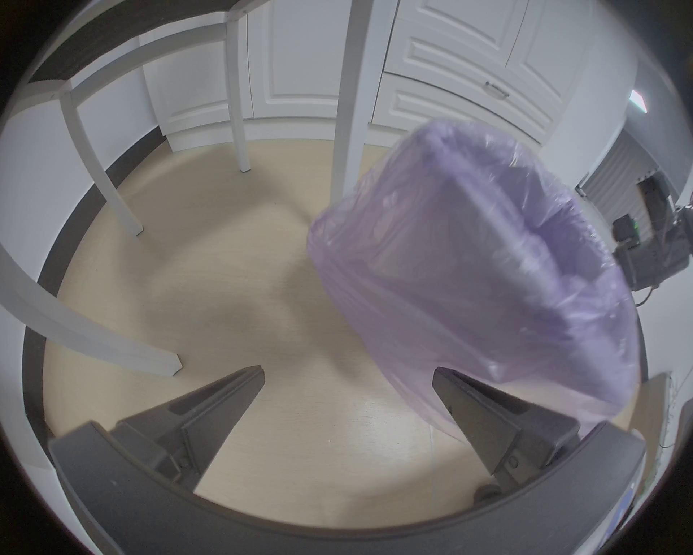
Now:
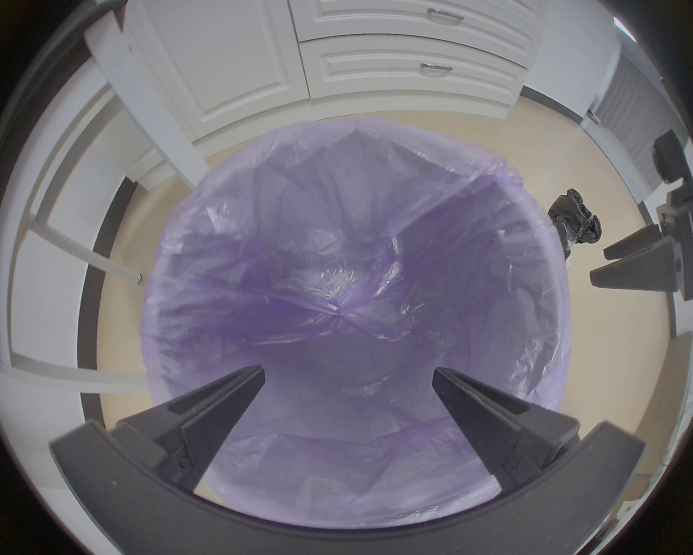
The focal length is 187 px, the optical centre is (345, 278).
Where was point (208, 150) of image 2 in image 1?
[256, 133]
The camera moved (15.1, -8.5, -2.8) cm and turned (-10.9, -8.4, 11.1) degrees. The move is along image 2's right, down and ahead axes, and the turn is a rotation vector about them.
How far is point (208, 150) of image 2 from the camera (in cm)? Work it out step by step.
Match in image 1: (256, 133)
Lens distortion: too large to triangulate
Depth by eye ~ 50.0 cm
